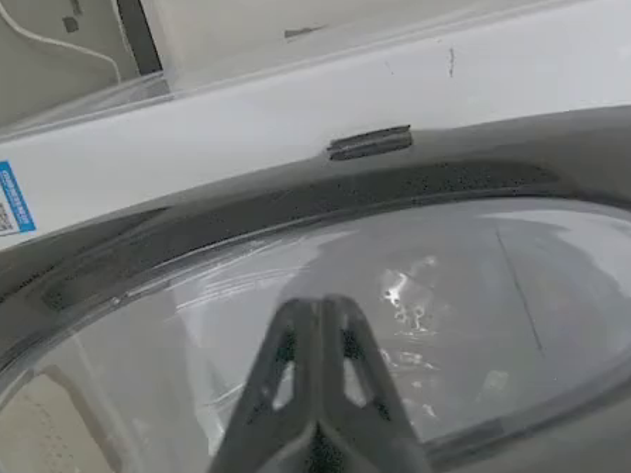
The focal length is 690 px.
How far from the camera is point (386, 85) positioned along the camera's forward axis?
532 mm

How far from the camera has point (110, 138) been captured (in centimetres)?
60.4

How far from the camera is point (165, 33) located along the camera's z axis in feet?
3.649

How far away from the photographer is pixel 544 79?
19.52 inches

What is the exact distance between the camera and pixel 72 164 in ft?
2.034

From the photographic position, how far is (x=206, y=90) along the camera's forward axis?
578 mm

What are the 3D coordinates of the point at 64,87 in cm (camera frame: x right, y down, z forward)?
(-33.3, -19.5, 92.9)

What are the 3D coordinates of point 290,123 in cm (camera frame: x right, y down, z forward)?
(-1.9, -8.9, 55.5)

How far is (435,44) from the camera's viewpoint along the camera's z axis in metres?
0.516

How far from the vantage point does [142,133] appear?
0.594 metres

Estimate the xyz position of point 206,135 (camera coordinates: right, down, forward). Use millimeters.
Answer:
(-90, -82, 578)

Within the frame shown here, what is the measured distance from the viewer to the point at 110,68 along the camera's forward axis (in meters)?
1.036
